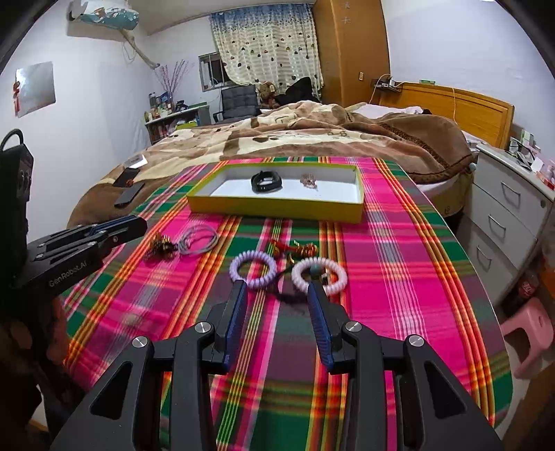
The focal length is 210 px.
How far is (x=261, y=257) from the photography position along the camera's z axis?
24.1 cm

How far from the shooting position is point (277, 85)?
223.5cm

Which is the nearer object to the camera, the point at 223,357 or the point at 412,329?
the point at 223,357

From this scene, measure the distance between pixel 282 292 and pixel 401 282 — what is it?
128 mm

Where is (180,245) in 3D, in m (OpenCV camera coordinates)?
(-0.128, 0.017, 0.266)

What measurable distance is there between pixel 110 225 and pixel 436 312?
0.318 meters

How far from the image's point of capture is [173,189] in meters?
0.455

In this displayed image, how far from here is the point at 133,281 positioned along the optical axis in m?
0.230

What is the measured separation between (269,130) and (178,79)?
6.982 ft

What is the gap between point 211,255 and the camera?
26.0cm

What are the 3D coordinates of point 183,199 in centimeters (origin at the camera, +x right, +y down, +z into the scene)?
(-18.8, -6.8, 40.4)

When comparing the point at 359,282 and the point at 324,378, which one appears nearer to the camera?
the point at 324,378

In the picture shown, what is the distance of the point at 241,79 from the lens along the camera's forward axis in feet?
6.999

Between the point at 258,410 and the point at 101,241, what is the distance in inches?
6.80

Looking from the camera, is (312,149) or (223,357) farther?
(312,149)

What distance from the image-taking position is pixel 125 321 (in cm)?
18.0

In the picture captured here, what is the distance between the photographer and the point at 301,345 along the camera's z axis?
0.520ft

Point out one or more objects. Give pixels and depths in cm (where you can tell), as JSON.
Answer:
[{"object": "pink-white coiled spiral hair tie", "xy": [319, 275]}, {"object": "lilac coiled spiral hair tie", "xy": [253, 270]}, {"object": "red-and-gold knotted cord charm", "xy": [295, 249]}, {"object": "pink-green plaid tablecloth", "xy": [398, 250], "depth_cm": 23.3}]
